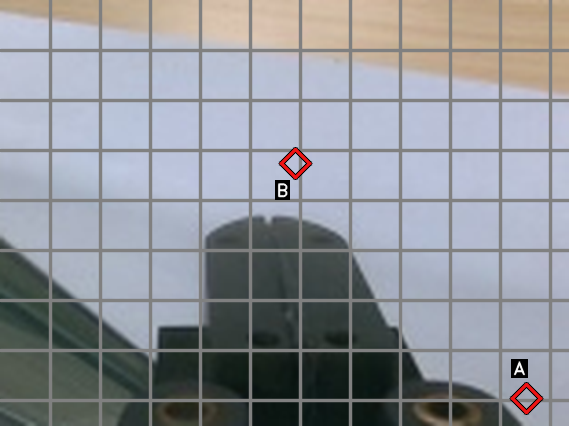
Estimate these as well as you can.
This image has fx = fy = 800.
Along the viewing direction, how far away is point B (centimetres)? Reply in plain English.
Depth: 28.1 centimeters.
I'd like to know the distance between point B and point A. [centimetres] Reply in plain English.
The distance is about 11.3 centimeters.
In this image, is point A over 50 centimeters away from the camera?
no
